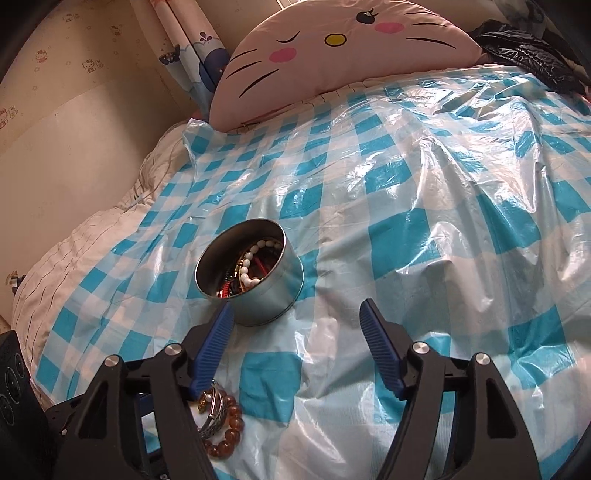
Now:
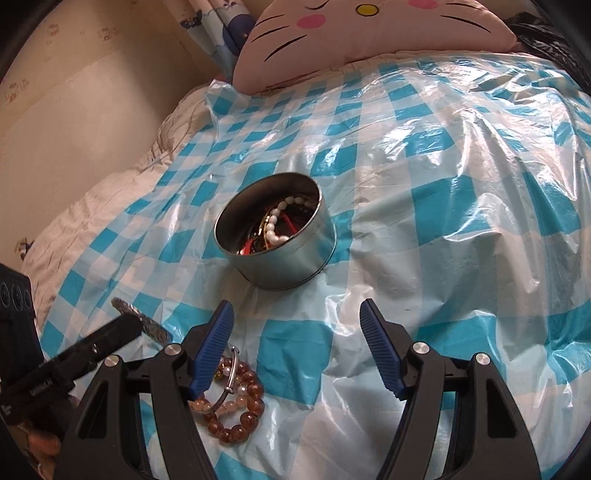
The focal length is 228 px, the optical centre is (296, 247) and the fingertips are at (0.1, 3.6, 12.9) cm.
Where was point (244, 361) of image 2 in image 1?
[226, 390]
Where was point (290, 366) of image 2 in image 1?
[267, 391]
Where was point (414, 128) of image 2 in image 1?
[376, 163]
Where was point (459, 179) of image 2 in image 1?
[412, 213]
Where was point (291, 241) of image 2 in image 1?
[262, 283]
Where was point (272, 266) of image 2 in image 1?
[248, 304]
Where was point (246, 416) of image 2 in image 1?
[229, 433]
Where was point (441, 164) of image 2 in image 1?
[397, 198]
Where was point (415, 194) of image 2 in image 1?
[372, 231]
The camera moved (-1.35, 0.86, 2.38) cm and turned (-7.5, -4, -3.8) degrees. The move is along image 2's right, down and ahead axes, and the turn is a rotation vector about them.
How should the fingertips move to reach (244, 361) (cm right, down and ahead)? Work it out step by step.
In image 1: (226, 390)
Lens distortion: too large to triangulate
Depth ≈ 15.1 cm
Right of the camera ≈ -3.9 cm
Down from the camera ≈ 8.5 cm
From the fingertips = (right, down, depth) − fingertips = (-3.9, 8.5, 15.1) − (0.1, 3.6, 12.9) = (-4.0, 4.9, 2.2) cm
Is that point where the fingertips would close? no
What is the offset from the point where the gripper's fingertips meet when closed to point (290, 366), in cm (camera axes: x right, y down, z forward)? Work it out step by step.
In image 1: (267, 391)
Lens distortion: too large to triangulate
Depth ≈ 13.3 cm
Right of the camera ≈ -0.4 cm
Down from the camera ≈ 7.7 cm
From the fingertips = (right, down, depth) − fingertips = (-0.4, 7.7, 13.3) − (0.1, 3.6, 12.9) = (-0.5, 4.1, 0.4) cm
Is that point where the fingertips would close? no
